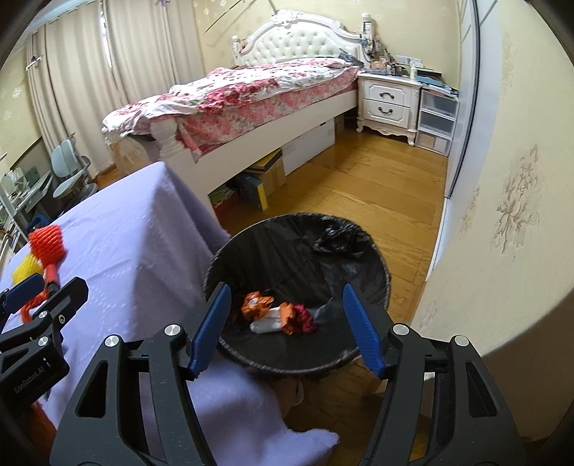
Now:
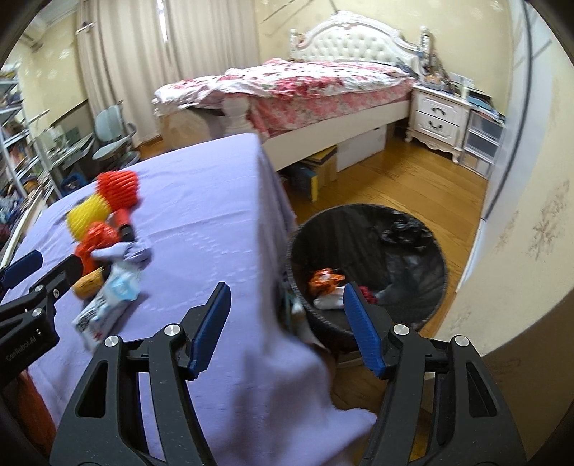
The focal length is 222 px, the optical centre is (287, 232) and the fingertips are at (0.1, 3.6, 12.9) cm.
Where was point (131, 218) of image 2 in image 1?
[58, 273]
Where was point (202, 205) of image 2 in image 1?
[102, 255]
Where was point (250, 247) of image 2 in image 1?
[125, 300]
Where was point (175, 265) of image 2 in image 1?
[80, 319]
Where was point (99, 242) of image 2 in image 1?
[33, 301]
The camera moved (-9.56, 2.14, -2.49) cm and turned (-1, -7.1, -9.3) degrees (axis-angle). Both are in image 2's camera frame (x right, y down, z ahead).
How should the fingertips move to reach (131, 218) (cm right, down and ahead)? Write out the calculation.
In image 1: (58, 273)
Lens distortion: too large to triangulate
Estimated depth ≈ 24.9 cm
Right of the camera ≈ -21.4 cm
Down from the camera ≈ -1.8 cm
Offset = (right, down, depth) - fingertips = (-21.4, -1.8, 24.9) - (0.1, 3.6, 12.9) = (-21.5, -5.4, 12.0) cm
Between the fingers? no
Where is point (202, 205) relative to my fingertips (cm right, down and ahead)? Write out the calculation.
In image 1: (102, 255)
Lens distortion: too large to triangulate
Estimated depth ≈ 24.2 cm
Right of the camera ≈ -9.9 cm
Down from the camera ≈ -3.1 cm
Offset = (right, down, depth) - fingertips = (-9.9, -3.1, 24.2) - (0.1, 3.6, 12.9) = (-10.0, -6.7, 11.3) cm
Between the fingers? no
